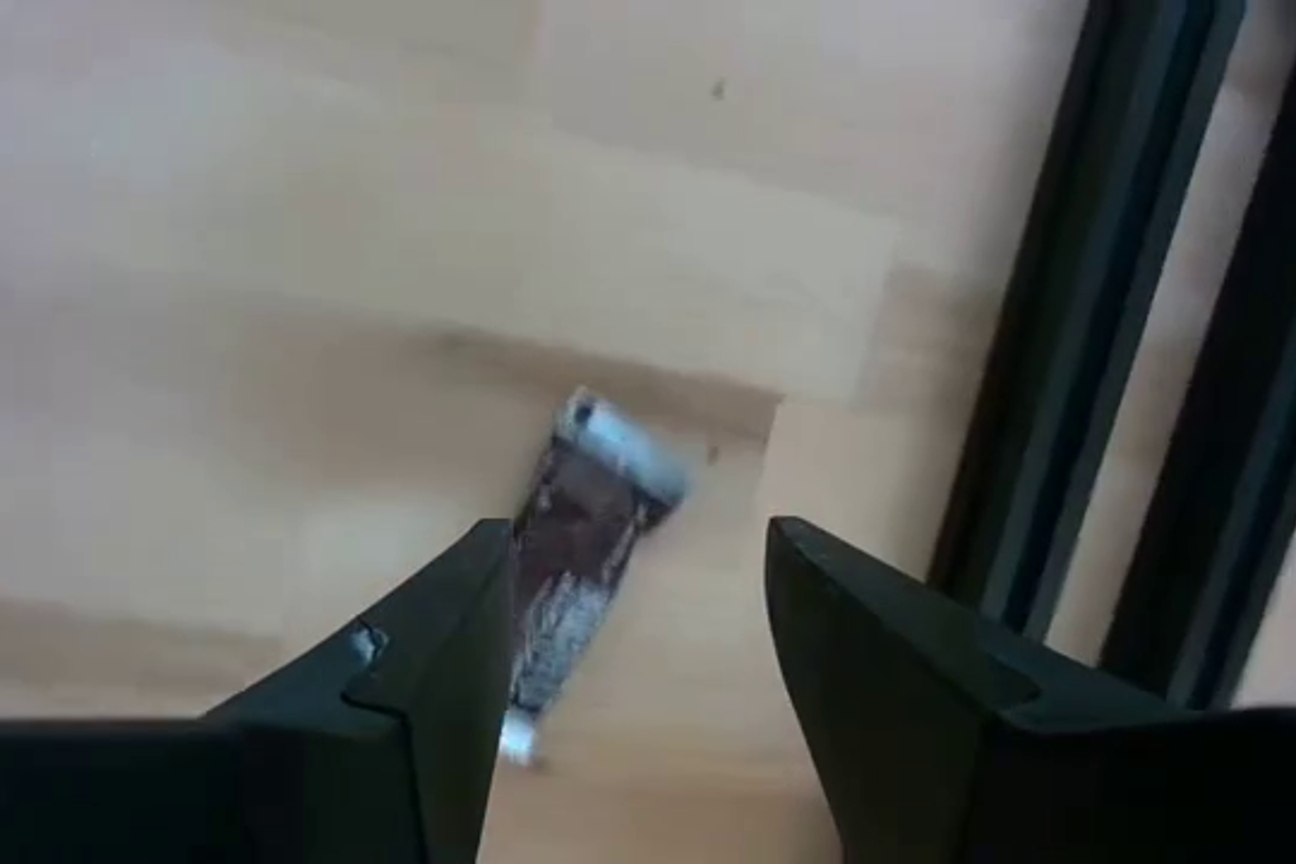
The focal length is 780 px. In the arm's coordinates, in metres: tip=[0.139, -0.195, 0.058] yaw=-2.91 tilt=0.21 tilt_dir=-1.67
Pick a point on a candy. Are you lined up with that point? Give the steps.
Candy: at (572, 558)
Where the gripper would land: (612, 465)
Error right in the picture ≈ -0.009 m
Error up in the picture ≈ -0.020 m
Picture right, in the arm's axes = (cos(yaw), sin(yaw)) = (cos(-2.91), sin(-2.91)) = (-0.973, -0.230)
Picture up, in the arm's axes = (-sin(yaw), cos(yaw)) = (0.230, -0.973)
Move = error right × picture right + error up × picture up = -0.009 × (-0.973, -0.230) + (-0.020) × (0.230, -0.973) = (0.004, 0.022) m
Target = tip + move = (0.139, -0.195) + (0.004, 0.022) = (0.143, -0.173) m
Length of the move = √(0.004² + 0.022²) = 0.022 m
Lined up (within 0.02 m)? 0.022 ≥ 0.02, so no
